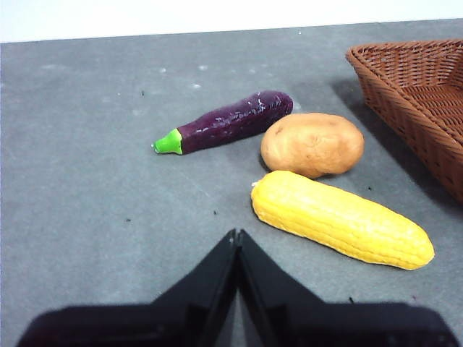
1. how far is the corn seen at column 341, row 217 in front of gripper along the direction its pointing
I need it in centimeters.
9 cm
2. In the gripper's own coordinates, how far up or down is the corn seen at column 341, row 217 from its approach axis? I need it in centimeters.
down by 4 cm
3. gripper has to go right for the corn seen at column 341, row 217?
yes
